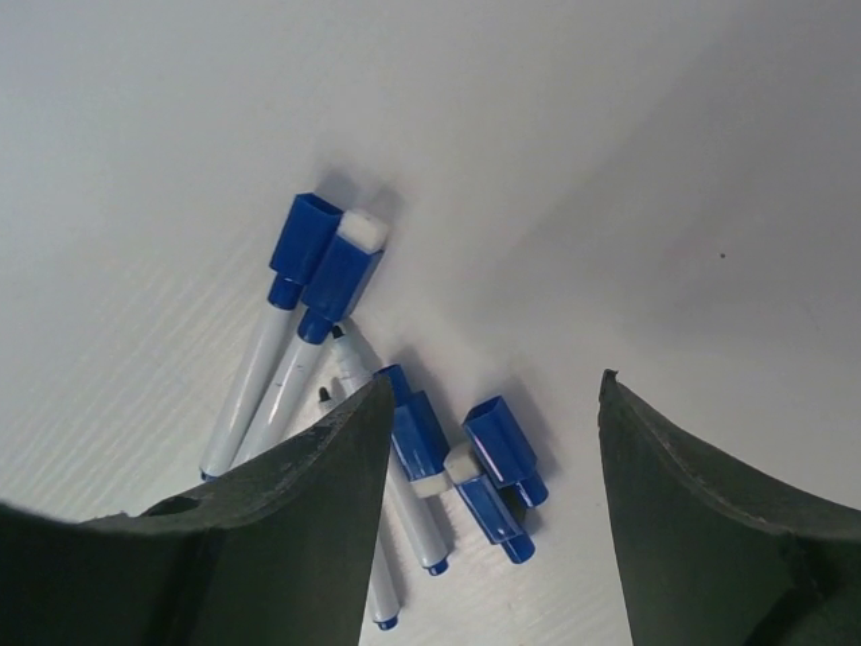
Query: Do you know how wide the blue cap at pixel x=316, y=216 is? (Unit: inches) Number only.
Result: 0.5
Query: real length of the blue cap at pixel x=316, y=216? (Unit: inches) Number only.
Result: 1.3
